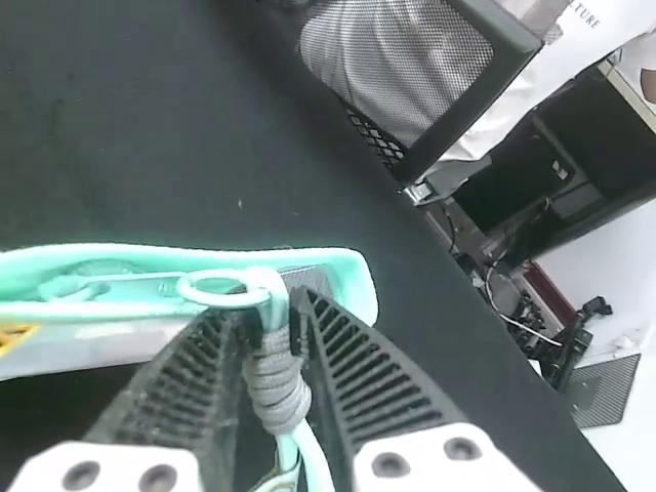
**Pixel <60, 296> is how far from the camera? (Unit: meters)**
Estimated at 0.144m.

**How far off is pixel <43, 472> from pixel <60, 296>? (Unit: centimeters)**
8.4cm or so.

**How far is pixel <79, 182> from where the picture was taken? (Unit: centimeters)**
Close to 34.1cm.

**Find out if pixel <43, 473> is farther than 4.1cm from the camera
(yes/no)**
yes

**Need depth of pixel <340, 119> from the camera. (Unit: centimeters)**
Close to 50.6cm.

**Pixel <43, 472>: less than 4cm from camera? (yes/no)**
no

